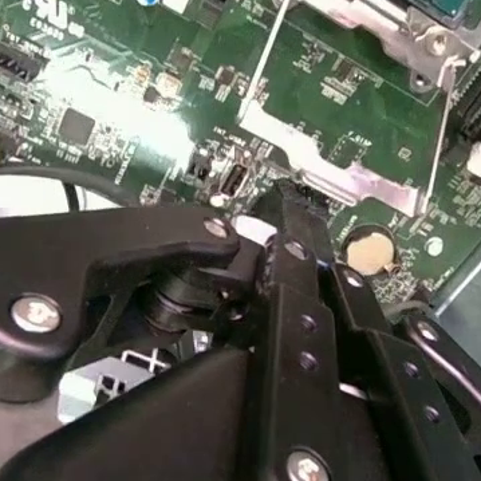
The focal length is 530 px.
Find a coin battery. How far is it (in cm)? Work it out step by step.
Location: (367, 252)
Edges: (343, 251), (395, 251)
Apparent size = 395 - 343 = 52 px
True size ≈ 2.1 cm
Distance = focal length · true size / apparent size = 530 · 2.1 / 52 = 21.4 cm
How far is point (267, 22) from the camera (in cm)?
17.6
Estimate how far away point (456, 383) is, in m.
0.107
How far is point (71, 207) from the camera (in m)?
0.210
